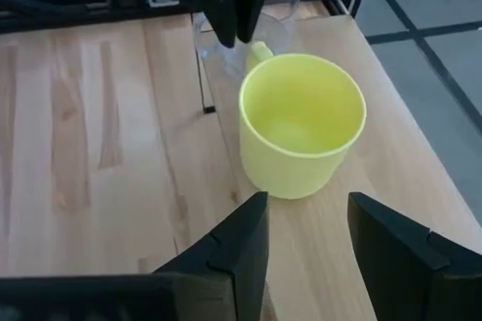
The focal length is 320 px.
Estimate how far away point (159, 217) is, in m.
0.40
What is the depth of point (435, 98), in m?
1.76
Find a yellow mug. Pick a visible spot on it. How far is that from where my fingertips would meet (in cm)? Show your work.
Where the fingertips would meet: pixel (316, 204), depth ≈ 10.9 cm
Yellow mug: pixel (301, 103), depth ≈ 25.8 cm
Ahead = object depth - fingertip depth = 25.8 - 10.9 = 14.9 cm
Right of the fingertips ≈ 0.2 cm
Down from the fingertips ≈ -5.6 cm
Distance = √(ahead² + right² + down²) = √(14.9² + 0.2² + (-5.6)²) = 15.9 cm
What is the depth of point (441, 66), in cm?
189.1
